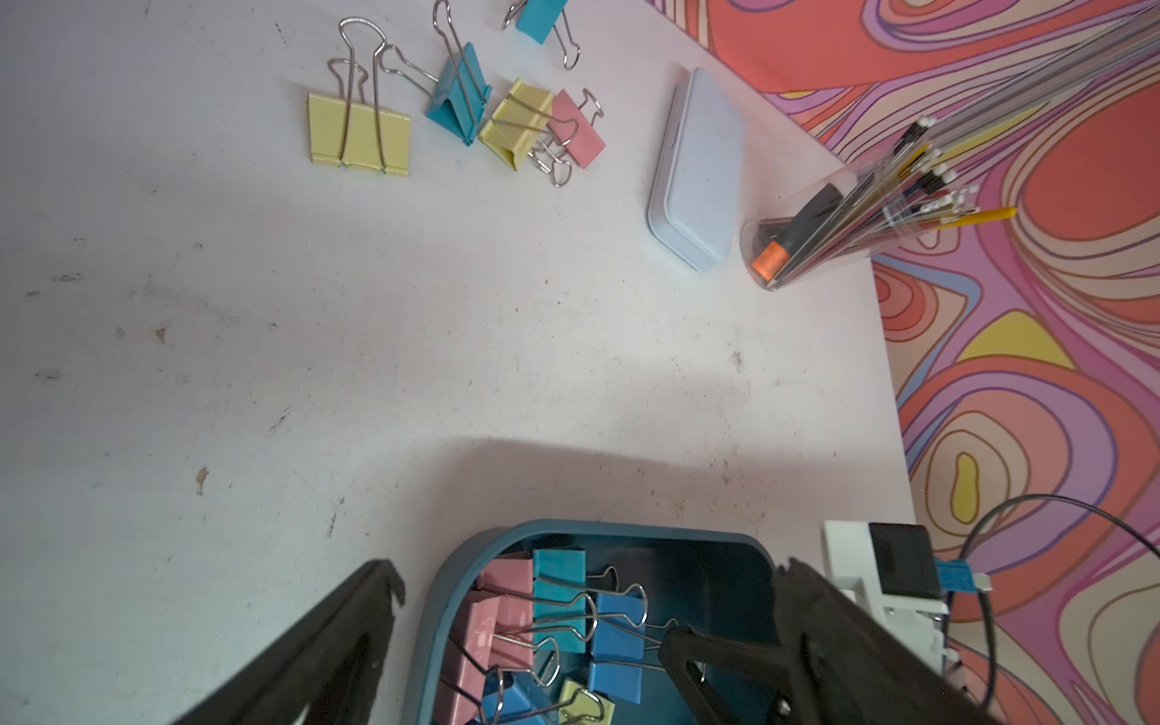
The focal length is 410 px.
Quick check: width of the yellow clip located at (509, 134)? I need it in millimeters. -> 36 mm.
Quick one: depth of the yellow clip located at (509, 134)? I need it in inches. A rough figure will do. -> 11 in.
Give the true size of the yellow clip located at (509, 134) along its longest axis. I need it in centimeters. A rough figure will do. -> 5 cm.
